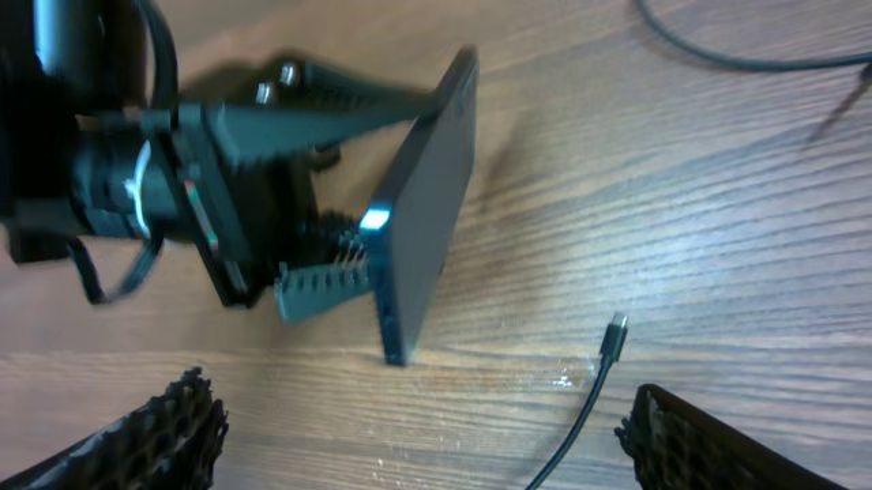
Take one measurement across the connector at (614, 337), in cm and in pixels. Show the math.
Actual span ≈ 2.9 cm
Opposite edges: (608, 357), (622, 313)
Apparent span = √((622 - 608)² + (357 - 313)²) = 46 px
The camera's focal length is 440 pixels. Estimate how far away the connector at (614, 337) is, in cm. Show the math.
Distance from the camera = focal length × actual span / apparent span = 440 × 2.9 / 46 = 27.7 cm
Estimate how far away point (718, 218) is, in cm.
26.3
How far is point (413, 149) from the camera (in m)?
0.150
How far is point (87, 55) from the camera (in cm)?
19.0
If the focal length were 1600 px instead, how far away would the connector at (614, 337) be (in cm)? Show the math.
Distance from the camera = focal length × actual span / apparent span = 1600 × 2.9 / 46 = 100.9 cm
